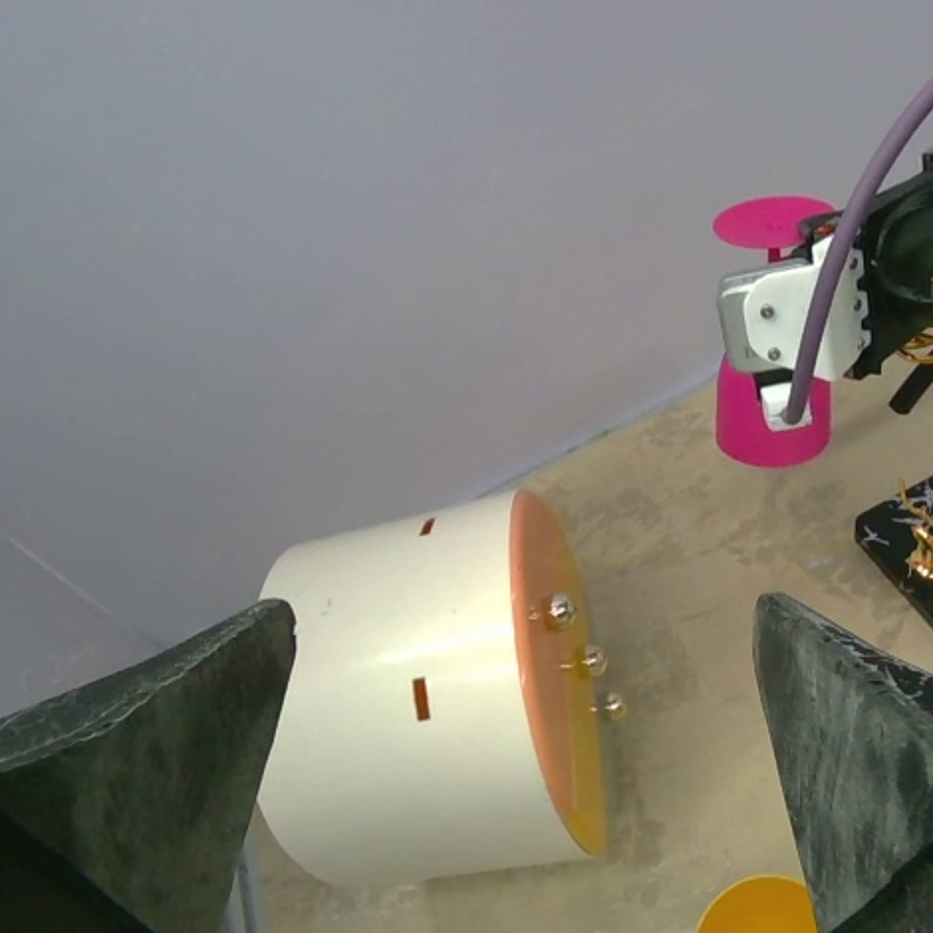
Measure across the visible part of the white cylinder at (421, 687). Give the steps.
Actual span ≈ 21.5 cm
Endpoints: (398, 522), (447, 874)
Span in pixels = √((447 - 398)² + (874 - 522)²) = 355 px
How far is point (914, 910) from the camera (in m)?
0.084
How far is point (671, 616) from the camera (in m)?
0.675
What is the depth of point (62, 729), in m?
0.085
